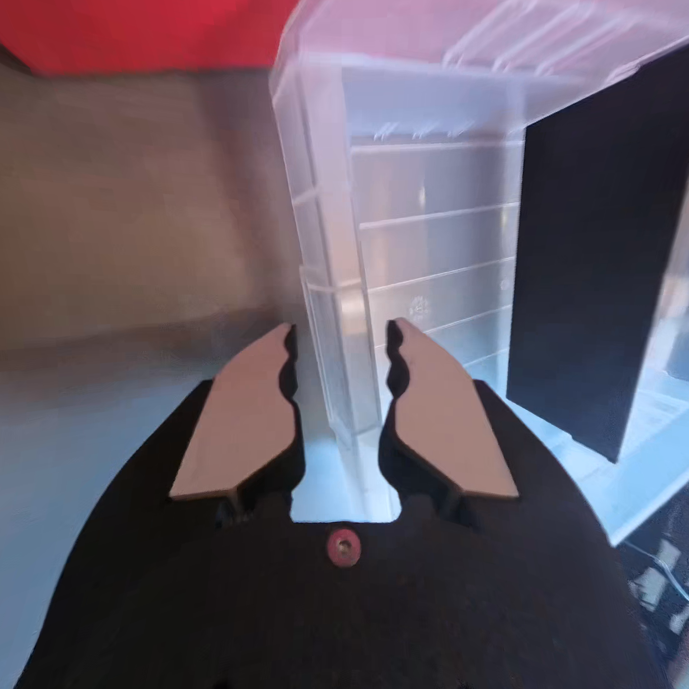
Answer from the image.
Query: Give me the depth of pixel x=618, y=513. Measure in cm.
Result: 20.1 centimeters
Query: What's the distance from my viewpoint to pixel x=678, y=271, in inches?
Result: 12.0 inches
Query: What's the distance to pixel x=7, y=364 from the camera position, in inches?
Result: 4.3 inches
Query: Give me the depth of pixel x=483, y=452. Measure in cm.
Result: 7.0 centimeters
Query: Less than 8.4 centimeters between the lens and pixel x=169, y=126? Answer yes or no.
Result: no
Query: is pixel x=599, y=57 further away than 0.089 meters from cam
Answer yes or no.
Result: yes
